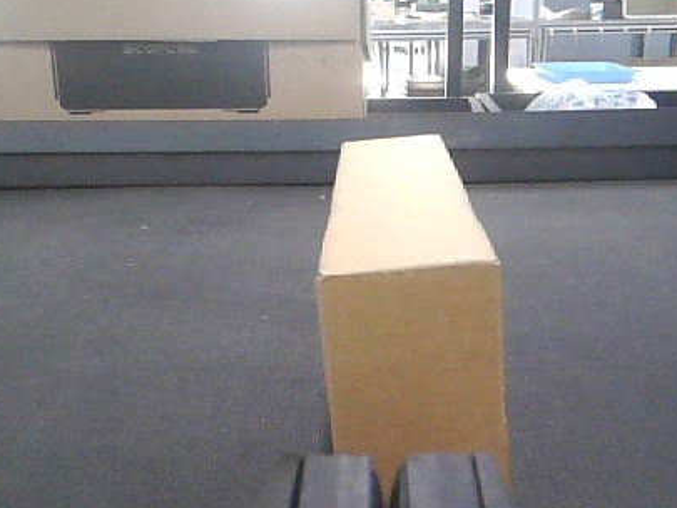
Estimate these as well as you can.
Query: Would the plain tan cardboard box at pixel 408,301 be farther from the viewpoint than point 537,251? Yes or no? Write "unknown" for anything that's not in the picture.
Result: no
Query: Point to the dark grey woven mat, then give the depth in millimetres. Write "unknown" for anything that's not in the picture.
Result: 59,411, 489mm
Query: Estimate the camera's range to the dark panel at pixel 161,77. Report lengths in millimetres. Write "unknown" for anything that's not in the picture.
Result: 1000mm
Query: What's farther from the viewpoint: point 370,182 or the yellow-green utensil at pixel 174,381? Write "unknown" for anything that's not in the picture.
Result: unknown
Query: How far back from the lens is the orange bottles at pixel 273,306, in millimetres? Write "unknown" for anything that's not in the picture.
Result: unknown
